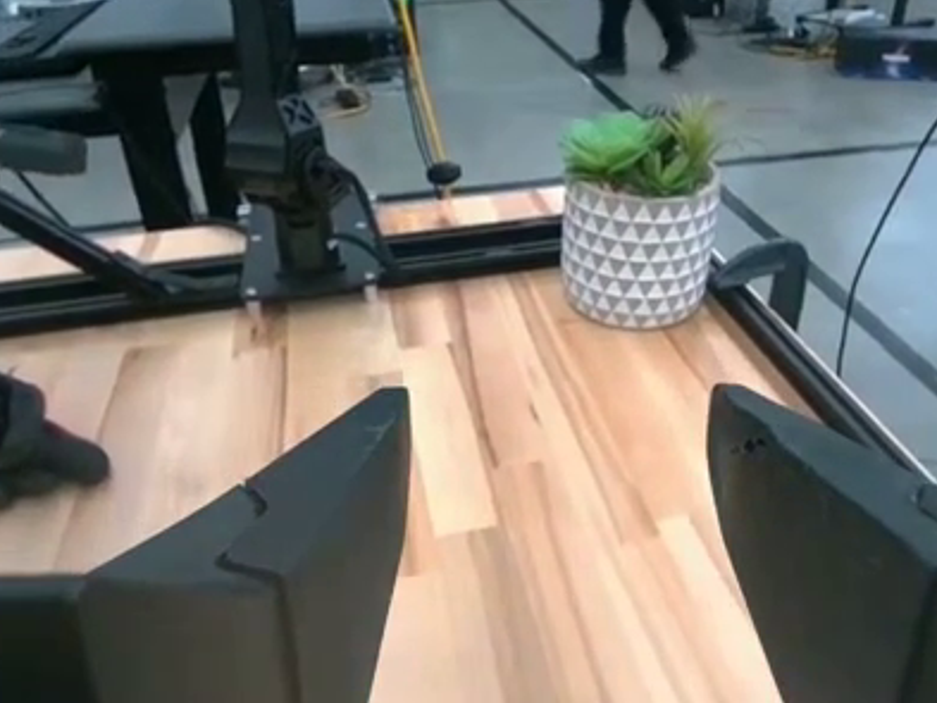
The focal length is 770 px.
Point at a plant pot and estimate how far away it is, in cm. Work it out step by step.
Location: (637, 241)
Edges: (563, 252), (711, 252)
Apparent size = 711 - 563 = 148 px
True size: about 12.6 cm
Distance = focal length * true size / apparent size = 770 * 12.6 / 148 = 65.6 cm
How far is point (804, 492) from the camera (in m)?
0.079
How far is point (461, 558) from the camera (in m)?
0.468
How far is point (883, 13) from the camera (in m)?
4.785
